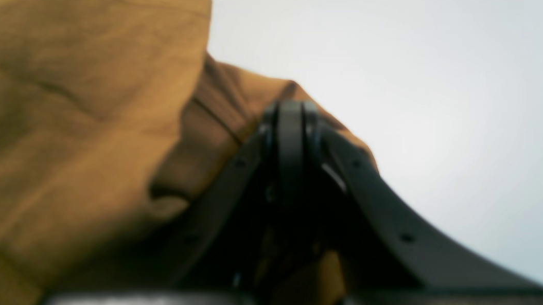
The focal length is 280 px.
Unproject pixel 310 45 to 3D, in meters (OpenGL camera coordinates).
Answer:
(0.022, 0.061, -0.156)

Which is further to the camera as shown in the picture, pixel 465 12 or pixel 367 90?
pixel 465 12

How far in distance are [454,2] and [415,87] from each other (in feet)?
0.375

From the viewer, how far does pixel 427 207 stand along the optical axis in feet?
0.423

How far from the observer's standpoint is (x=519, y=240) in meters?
0.132

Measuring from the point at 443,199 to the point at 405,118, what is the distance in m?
0.046

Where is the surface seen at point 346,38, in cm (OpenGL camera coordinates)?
(4.5, 6.9, -16.5)

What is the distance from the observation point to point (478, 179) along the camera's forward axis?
0.142 meters

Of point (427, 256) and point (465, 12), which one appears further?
point (465, 12)

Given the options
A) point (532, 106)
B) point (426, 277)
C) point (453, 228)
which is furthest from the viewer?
point (532, 106)

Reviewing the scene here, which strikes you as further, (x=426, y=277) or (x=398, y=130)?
(x=398, y=130)

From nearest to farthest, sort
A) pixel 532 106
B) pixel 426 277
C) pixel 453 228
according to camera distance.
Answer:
pixel 426 277
pixel 453 228
pixel 532 106

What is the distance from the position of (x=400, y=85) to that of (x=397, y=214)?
119 mm

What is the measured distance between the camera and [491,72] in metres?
0.183

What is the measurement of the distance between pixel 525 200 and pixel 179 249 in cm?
17.8

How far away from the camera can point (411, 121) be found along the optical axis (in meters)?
0.149

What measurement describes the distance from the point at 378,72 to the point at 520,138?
10.0 cm

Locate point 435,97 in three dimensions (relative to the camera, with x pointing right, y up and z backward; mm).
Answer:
(98, 33, -160)

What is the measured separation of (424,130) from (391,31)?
0.075 meters

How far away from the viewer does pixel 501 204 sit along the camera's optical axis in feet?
0.454

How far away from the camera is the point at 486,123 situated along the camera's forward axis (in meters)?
0.161

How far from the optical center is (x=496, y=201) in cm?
13.8

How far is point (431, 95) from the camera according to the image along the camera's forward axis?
16.0cm
